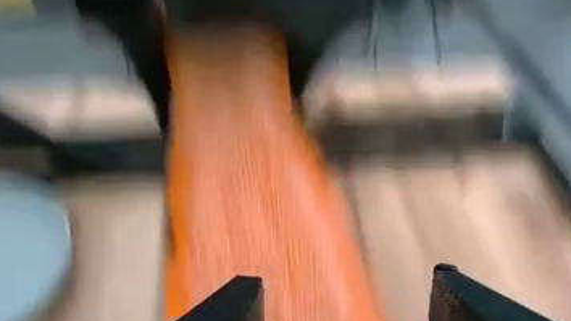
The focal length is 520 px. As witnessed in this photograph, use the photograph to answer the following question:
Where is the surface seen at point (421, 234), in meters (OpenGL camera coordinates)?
(0.138, -0.075, -0.516)

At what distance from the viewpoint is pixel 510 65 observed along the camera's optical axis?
243.5 centimetres

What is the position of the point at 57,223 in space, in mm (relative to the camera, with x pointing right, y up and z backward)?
(-215, -60, -495)

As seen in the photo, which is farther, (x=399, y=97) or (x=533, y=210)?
(x=399, y=97)

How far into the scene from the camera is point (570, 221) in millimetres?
533

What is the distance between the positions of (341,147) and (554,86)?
2.09 metres

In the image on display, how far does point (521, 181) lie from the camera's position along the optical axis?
1.893ft

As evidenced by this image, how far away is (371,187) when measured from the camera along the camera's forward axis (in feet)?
1.84

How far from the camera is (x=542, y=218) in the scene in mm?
536

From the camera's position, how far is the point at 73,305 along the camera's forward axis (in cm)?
44.6

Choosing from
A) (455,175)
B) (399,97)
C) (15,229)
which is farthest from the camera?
(399,97)

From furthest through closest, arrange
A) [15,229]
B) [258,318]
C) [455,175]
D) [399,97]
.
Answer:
[399,97] → [455,175] → [15,229] → [258,318]

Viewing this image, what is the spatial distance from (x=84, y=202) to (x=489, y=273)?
16.05 inches

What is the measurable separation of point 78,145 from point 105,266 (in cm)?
13.1

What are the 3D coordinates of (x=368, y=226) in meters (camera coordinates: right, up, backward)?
(0.085, -0.067, -0.522)

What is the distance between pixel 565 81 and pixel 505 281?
2.21m

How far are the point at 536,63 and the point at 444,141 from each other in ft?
7.03

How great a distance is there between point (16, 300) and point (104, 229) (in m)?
0.10

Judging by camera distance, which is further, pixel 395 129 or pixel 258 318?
pixel 395 129

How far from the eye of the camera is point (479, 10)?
281.7 cm

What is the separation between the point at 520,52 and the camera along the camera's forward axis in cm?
252.4

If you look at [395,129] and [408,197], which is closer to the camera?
[408,197]

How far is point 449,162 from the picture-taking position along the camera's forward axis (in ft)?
1.96
